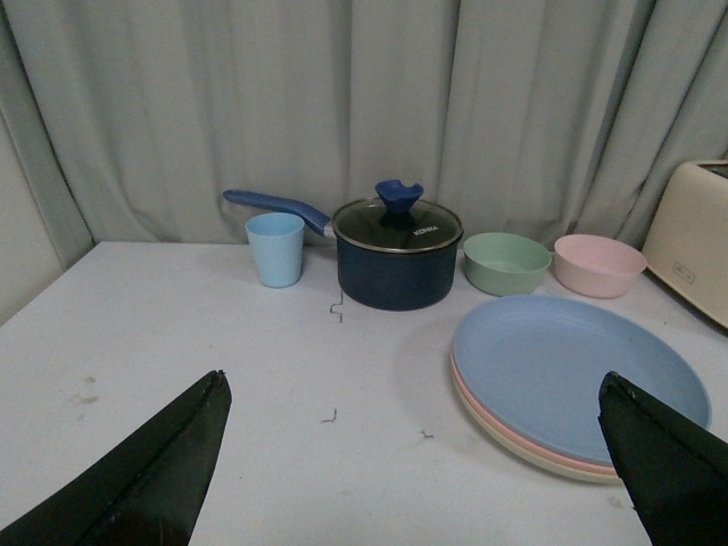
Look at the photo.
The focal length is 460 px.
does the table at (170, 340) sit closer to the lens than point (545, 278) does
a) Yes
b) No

a) Yes

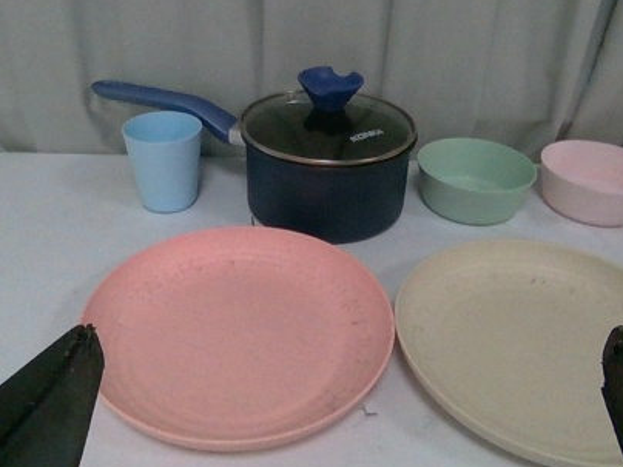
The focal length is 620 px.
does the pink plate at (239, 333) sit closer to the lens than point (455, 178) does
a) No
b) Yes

b) Yes

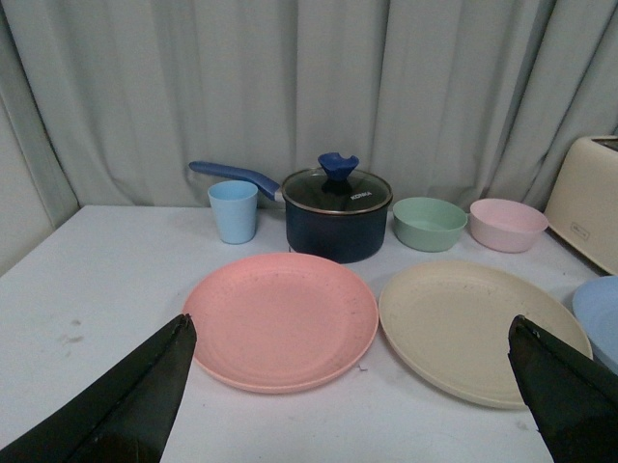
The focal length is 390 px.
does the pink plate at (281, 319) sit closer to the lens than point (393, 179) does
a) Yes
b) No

a) Yes

